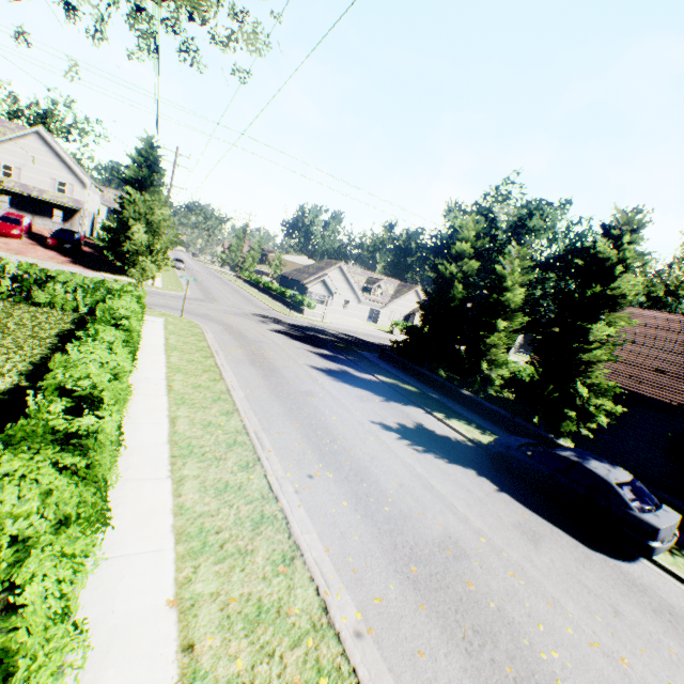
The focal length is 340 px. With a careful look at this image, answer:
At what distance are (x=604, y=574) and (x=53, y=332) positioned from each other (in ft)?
59.2

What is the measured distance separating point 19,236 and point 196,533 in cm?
3726

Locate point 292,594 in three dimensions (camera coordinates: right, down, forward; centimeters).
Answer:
(-72, 366, 496)

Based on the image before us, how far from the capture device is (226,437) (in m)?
8.66

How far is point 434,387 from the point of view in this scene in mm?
20266

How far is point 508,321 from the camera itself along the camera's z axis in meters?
19.2

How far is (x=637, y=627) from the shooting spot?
20.6 feet

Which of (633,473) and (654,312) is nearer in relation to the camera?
(633,473)

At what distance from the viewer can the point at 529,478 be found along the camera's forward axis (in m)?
10.5

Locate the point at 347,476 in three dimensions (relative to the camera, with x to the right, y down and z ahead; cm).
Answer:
(15, 339, 866)

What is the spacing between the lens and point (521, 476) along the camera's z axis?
1071 centimetres

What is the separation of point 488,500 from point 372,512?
389cm

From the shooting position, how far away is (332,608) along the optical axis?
4.92m

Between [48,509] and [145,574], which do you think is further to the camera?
[145,574]

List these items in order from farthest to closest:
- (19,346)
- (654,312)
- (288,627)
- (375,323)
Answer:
(375,323) > (654,312) > (19,346) > (288,627)

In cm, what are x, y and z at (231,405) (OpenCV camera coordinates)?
(-342, 197, 1058)

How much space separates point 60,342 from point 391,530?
40.9 ft

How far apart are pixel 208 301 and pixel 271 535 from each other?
27.2m

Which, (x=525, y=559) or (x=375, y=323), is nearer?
(x=525, y=559)

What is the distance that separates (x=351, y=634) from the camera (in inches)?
187

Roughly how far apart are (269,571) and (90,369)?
4.87 meters

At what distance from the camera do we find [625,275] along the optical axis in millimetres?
14109

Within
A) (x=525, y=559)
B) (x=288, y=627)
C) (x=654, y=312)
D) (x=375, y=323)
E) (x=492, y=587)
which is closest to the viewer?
(x=288, y=627)
